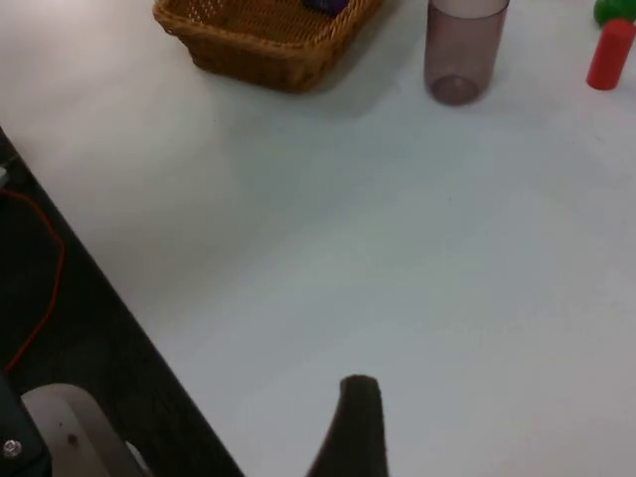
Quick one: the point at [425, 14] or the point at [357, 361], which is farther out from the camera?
the point at [425, 14]
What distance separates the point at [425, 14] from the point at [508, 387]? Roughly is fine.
0.46 m
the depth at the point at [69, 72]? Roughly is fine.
0.66 m
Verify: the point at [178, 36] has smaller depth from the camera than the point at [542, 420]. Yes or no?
no
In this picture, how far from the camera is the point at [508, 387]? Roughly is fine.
0.41 m
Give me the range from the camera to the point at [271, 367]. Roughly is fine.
0.43 m
